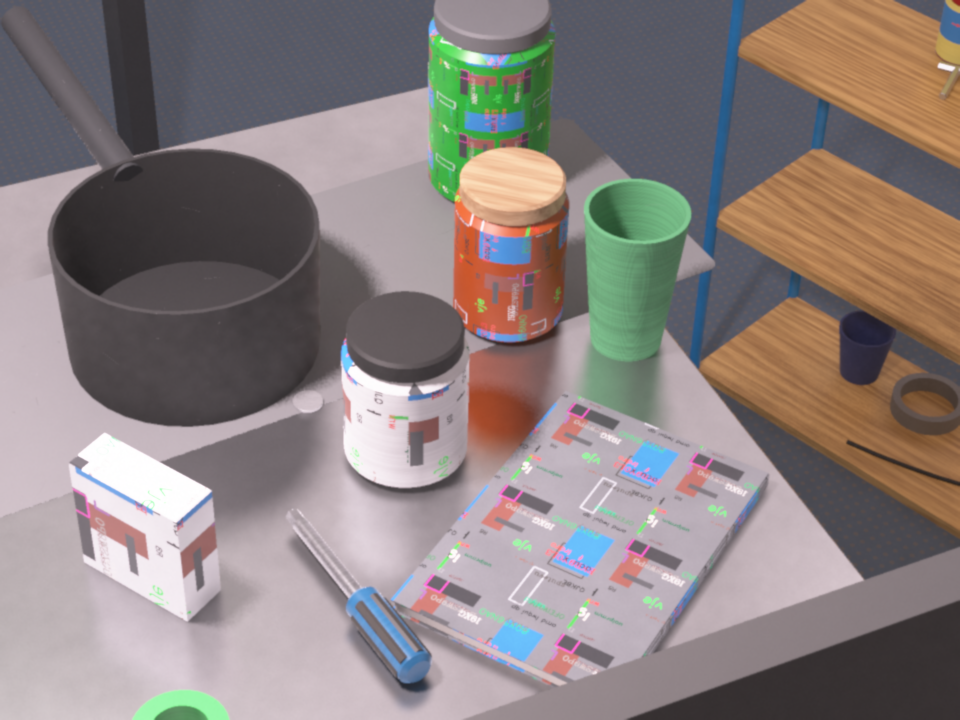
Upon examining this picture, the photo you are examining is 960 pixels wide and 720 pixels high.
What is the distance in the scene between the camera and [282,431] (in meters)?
1.266

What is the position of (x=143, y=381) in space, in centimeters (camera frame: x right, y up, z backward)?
(-20.8, -1.3, -124.3)

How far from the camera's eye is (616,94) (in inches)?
127.04

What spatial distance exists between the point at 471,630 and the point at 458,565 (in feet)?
0.164

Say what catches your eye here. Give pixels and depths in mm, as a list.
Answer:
- cup (632, 266): 1260 mm
- jar (510, 244): 1272 mm

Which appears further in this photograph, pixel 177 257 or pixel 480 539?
pixel 177 257

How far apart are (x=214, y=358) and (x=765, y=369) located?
1583 millimetres

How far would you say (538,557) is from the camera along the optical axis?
1.176 meters

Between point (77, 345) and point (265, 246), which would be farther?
point (265, 246)

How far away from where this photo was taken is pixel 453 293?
1343mm

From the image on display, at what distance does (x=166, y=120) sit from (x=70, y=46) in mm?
274

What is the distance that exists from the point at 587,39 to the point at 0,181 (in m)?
0.993

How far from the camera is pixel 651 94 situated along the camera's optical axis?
322.9cm

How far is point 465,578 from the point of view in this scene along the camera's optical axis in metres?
1.162

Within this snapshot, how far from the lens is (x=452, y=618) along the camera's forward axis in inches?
44.86

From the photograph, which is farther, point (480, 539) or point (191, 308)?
point (191, 308)

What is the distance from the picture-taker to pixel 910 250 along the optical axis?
2.504m

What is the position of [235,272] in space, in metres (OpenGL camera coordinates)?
(-0.167, 0.060, -1.376)
